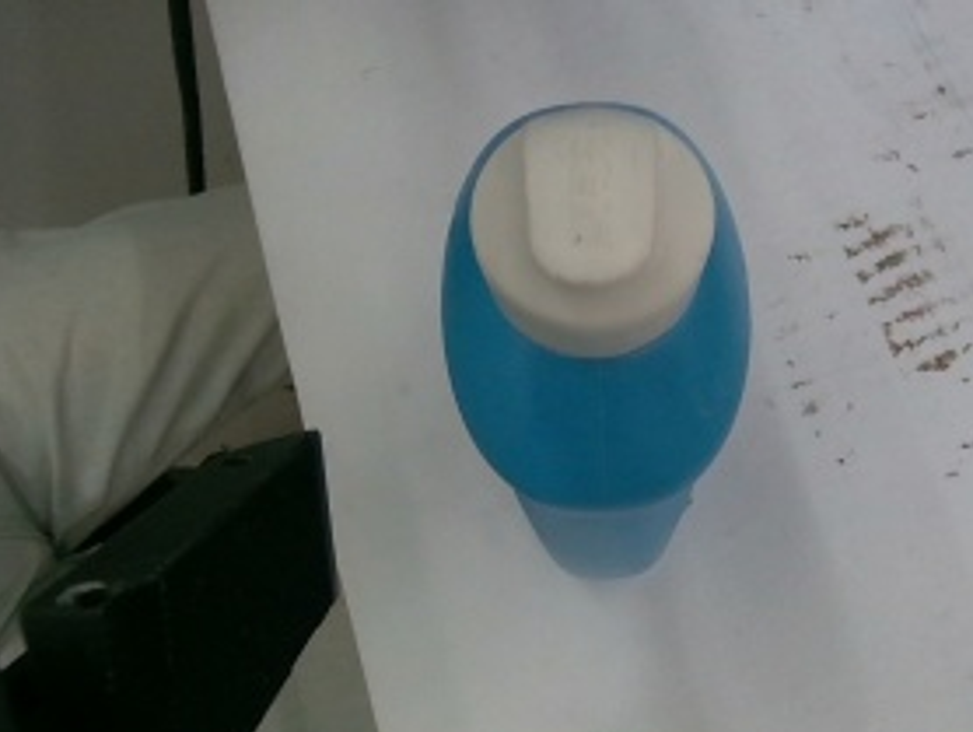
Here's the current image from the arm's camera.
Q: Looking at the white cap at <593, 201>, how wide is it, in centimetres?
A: It's about 3.1 cm across.
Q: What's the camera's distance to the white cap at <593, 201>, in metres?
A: Somewhere near 0.091 m.
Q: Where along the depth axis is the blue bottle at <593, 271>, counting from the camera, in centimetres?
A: Roughly 8.9 cm from the viewpoint.
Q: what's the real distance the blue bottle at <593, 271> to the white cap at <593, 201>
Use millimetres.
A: About 9 mm apart.
